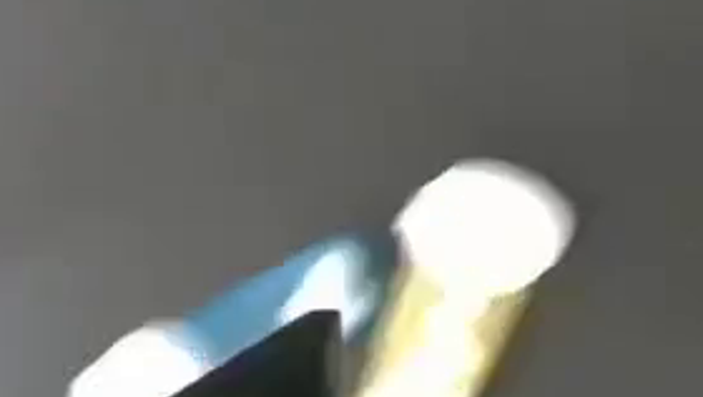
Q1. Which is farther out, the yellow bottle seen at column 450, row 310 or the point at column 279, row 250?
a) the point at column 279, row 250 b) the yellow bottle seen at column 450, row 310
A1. a

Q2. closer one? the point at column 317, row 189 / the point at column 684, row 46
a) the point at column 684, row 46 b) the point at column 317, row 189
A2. a

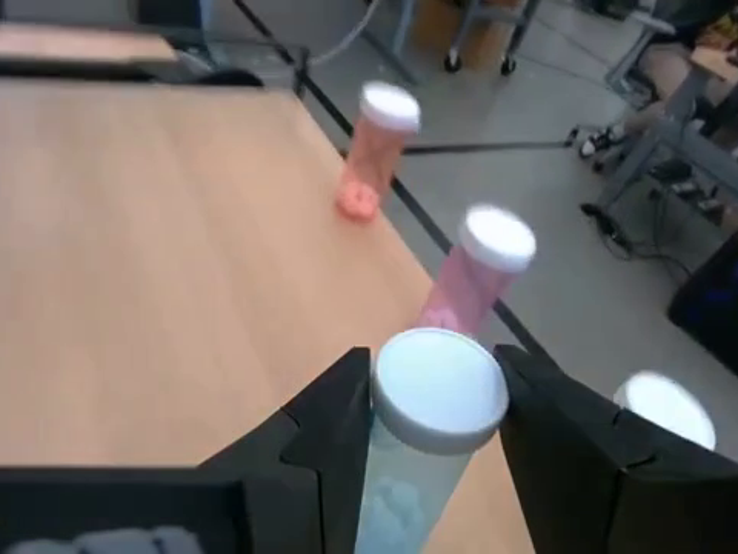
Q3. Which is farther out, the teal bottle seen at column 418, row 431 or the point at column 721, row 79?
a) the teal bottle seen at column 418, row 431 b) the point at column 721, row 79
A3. b

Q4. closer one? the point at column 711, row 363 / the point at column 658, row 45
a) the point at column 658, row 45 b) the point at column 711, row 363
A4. b

